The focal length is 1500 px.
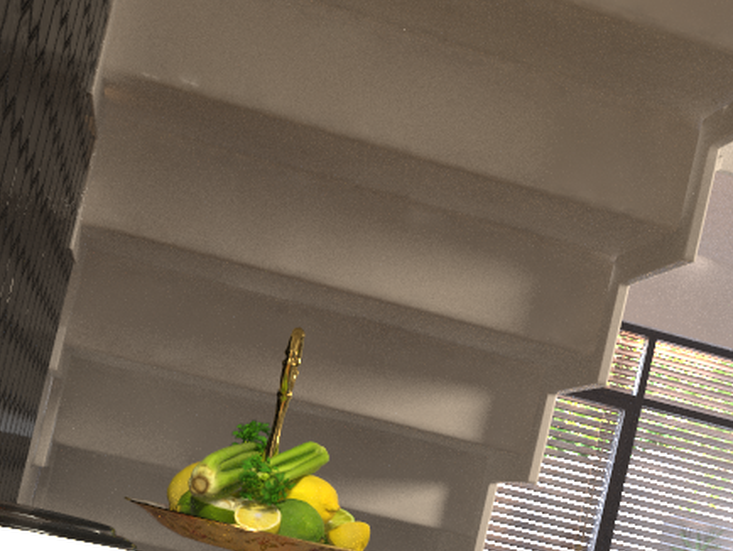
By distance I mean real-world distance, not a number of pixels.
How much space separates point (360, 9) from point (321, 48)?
0.25 feet

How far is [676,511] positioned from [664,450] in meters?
0.45

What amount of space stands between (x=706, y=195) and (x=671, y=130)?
4.7 inches

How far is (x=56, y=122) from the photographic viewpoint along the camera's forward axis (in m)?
1.72

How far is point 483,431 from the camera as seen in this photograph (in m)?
2.75

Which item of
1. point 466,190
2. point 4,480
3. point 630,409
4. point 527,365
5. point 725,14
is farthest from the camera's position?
point 630,409

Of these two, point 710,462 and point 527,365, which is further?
point 710,462

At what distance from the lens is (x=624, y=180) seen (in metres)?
2.23

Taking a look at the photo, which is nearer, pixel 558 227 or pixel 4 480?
pixel 4 480

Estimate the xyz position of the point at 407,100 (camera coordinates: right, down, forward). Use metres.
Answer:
(0.06, -0.25, 2.19)

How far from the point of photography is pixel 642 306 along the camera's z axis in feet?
35.0

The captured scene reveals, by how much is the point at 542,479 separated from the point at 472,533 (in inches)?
303

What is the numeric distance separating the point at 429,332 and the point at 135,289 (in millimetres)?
522

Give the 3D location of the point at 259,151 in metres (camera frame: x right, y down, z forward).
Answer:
(-0.16, -0.19, 2.39)

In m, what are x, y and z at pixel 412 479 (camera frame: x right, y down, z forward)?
(0.09, 0.41, 3.01)

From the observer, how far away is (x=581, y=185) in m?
2.22

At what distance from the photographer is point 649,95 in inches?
87.1

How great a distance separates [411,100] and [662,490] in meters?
8.94

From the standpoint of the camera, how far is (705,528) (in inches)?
422

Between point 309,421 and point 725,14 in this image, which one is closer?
point 725,14

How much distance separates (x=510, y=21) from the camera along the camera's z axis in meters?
2.06

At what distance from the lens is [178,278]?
2.70 m

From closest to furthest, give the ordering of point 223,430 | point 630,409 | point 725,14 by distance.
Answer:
1. point 725,14
2. point 223,430
3. point 630,409
